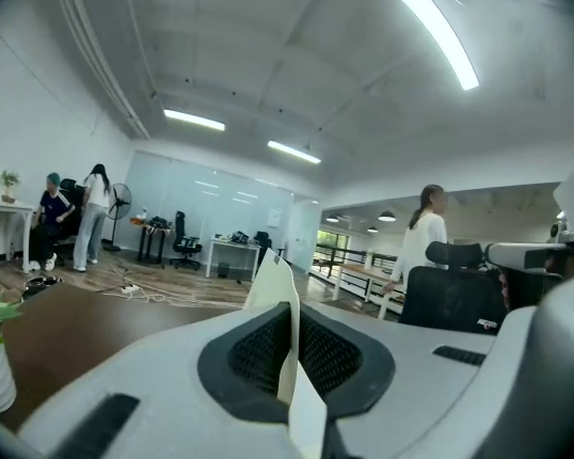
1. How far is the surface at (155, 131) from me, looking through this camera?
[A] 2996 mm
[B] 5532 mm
[A] 2996 mm
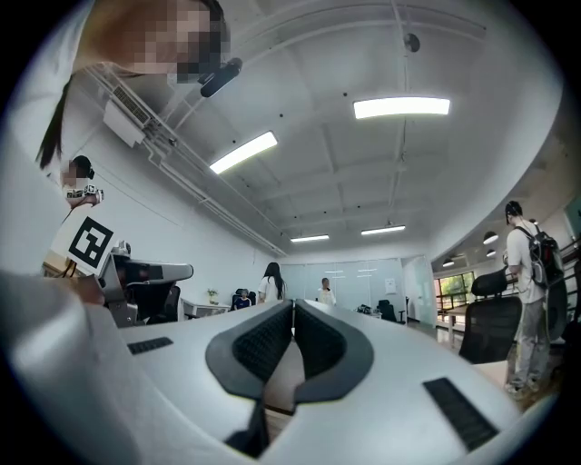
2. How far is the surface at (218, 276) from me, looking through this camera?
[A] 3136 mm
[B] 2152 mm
[A] 3136 mm
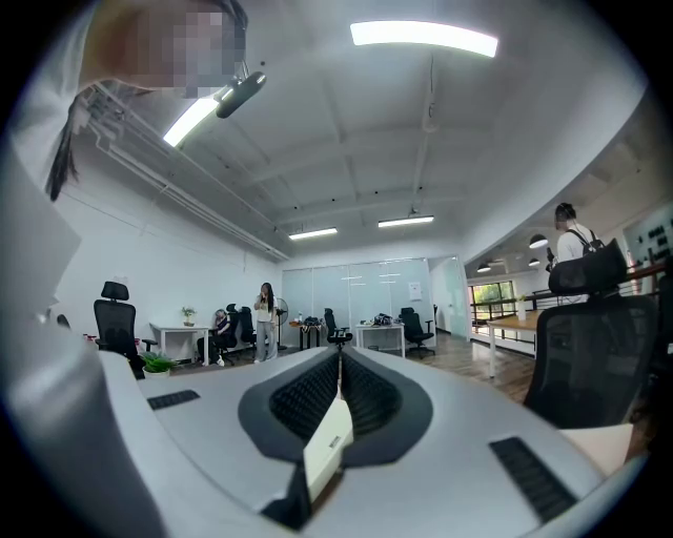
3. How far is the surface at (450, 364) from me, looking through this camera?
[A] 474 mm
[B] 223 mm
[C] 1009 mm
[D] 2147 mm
[D] 2147 mm
